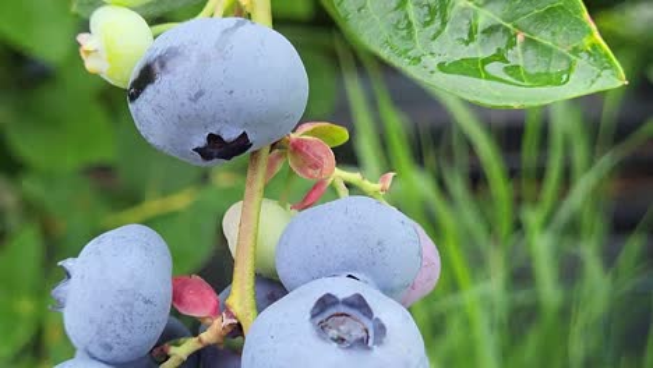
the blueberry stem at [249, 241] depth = 5.7 inches
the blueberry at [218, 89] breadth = 0.7 inches
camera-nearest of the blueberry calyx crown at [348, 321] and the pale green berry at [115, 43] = the blueberry calyx crown
